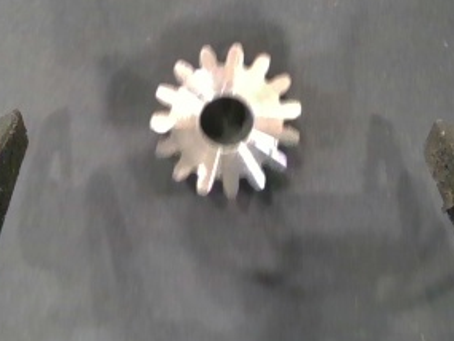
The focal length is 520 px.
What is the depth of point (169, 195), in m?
0.17
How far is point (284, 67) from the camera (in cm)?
16.8
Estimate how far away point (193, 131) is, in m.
0.15
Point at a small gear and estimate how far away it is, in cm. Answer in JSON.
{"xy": [228, 118], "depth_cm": 15.4}
